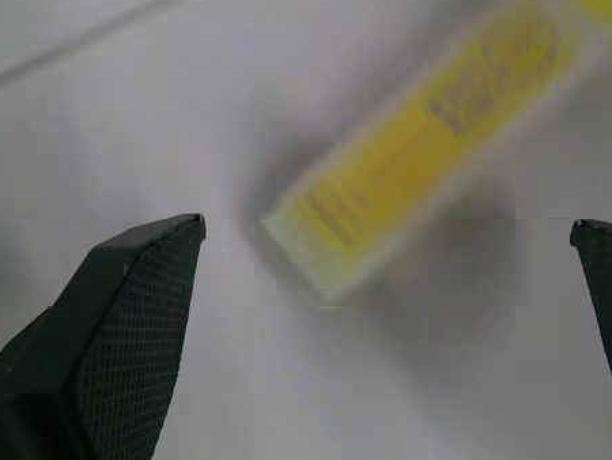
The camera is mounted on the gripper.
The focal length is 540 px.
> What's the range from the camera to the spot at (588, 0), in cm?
10.3
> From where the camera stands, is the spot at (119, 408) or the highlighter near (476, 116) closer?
spot at (119, 408)
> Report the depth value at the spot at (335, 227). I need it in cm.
11.1
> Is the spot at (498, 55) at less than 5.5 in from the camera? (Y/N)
Y
